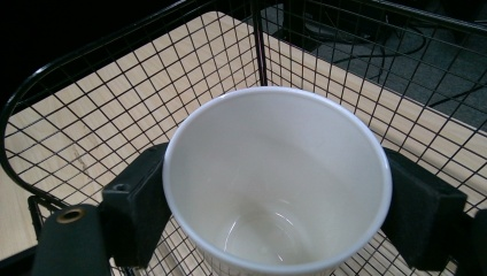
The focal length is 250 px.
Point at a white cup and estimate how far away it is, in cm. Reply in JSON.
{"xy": [276, 171], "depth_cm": 11.5}
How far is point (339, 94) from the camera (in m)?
0.314
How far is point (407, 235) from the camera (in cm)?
6.6
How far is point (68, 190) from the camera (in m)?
0.284
